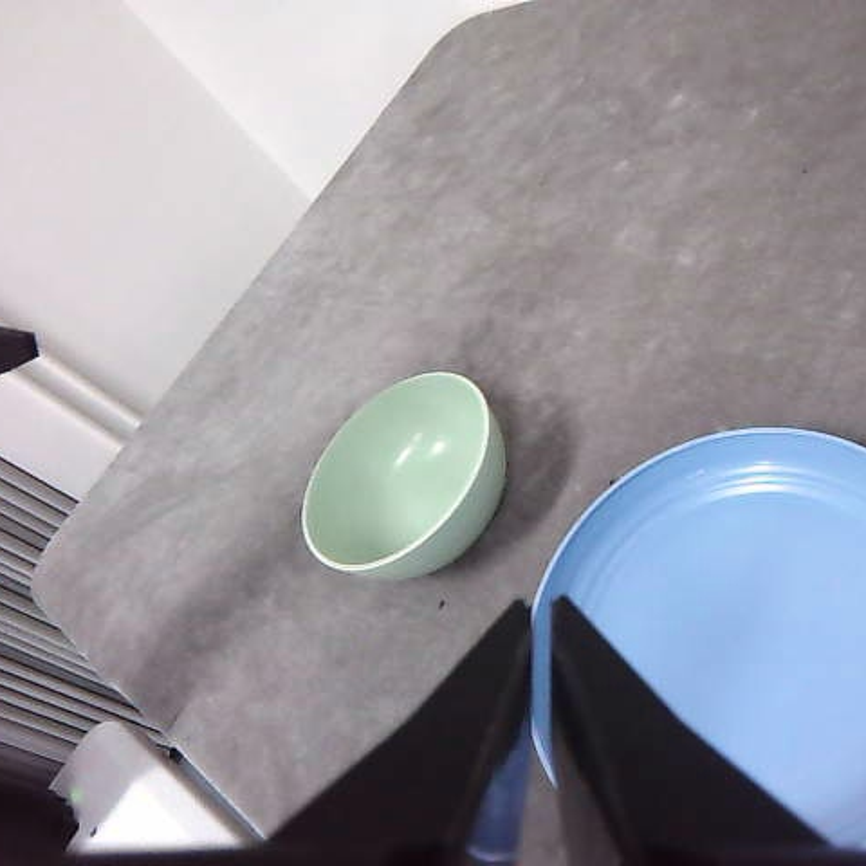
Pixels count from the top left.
Only counting the approach direction, the green bowl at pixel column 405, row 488 is forward of the fingertip plane by 0.39 meters.
Aligning the TCP with the blue plate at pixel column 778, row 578 requires a shift to the right.
The remaining forward travel before the fingers are even with the blue plate is 0.22 meters.
The TCP must translate sideways to align with the green bowl, by 0.09 meters to the left.
